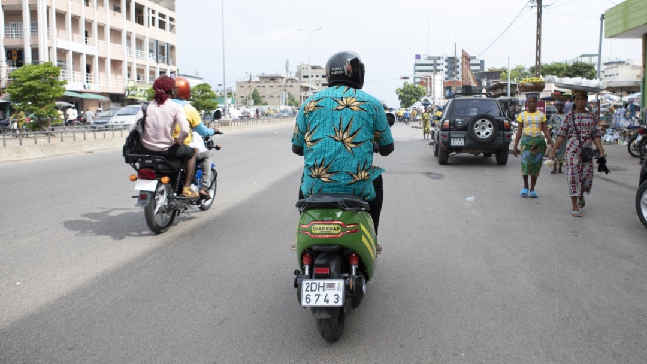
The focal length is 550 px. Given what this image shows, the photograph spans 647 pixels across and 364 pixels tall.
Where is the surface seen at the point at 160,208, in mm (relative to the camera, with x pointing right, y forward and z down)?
(-1850, 6266, 295)

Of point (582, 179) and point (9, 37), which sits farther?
point (9, 37)

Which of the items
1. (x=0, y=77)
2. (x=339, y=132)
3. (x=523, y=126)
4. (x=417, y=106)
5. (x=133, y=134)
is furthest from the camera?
(x=417, y=106)

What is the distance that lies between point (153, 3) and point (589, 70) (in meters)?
55.4

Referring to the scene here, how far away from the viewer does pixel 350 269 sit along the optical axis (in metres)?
3.53

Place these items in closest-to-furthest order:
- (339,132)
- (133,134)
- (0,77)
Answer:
1. (339,132)
2. (133,134)
3. (0,77)

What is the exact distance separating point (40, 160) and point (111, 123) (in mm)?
12345

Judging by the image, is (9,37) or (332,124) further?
(9,37)

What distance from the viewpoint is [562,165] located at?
47.1 feet

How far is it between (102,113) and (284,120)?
81.8 feet

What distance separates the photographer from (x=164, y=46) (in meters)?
61.9

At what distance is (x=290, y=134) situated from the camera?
112ft

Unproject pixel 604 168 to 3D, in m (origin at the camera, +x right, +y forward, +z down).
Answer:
(3.97, 7.80, -0.19)

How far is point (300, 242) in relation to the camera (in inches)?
135

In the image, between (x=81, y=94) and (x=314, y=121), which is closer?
(x=314, y=121)

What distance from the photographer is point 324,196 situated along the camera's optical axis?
11.4ft

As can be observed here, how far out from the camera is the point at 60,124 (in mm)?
30156

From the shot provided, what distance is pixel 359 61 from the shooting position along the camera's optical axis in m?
3.88

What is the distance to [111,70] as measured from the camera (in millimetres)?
52031

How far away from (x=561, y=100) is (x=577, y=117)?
15.0 m

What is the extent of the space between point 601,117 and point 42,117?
25315 mm

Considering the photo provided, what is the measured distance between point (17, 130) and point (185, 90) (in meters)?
19.5

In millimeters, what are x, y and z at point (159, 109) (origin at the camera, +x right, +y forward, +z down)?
(-1813, 6117, -799)
